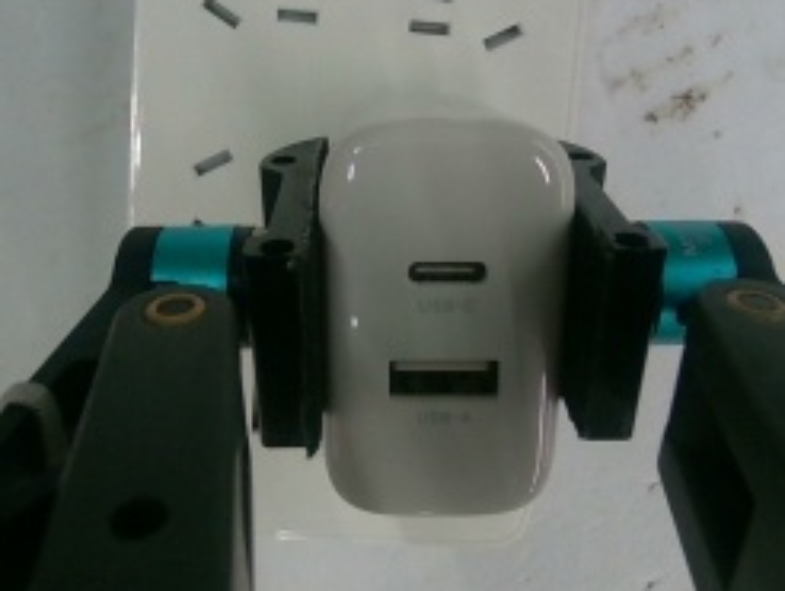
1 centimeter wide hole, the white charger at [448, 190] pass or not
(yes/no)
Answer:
No.
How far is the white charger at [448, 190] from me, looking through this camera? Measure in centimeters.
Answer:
About 9.2 centimeters from the camera.
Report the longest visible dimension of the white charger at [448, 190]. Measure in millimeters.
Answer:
About 58 millimeters.
